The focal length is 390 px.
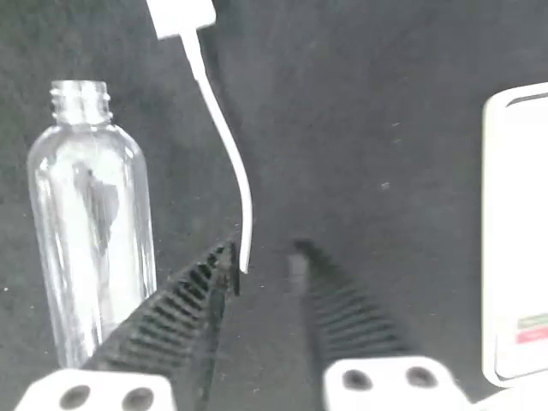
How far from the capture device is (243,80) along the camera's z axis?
0.529 feet

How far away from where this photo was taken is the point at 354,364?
3.08 inches

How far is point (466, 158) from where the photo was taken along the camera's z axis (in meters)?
0.18

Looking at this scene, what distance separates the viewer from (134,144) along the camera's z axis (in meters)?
0.15

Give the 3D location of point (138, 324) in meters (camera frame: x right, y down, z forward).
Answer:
(-0.032, 0.029, 0.093)

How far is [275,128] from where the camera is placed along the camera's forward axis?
0.17 meters

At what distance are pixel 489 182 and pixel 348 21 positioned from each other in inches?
3.94

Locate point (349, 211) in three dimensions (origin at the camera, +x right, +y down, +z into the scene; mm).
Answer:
(38, 4, 182)

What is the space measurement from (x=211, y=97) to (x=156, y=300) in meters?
0.09

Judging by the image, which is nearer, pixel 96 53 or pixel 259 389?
pixel 96 53

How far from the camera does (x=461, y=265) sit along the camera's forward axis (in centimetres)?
19.6

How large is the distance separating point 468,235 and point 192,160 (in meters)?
0.14

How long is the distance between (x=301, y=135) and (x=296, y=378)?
12.6 cm

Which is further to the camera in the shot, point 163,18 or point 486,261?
point 486,261

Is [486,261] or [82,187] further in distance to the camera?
[486,261]

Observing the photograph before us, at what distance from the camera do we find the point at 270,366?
0.20 m

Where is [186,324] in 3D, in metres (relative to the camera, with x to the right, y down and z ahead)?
(-0.020, 0.030, 0.094)

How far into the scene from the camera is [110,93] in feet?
0.52

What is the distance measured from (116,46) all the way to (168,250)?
0.09 m

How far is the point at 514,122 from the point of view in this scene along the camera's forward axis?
179 millimetres

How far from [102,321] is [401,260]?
13.6 centimetres
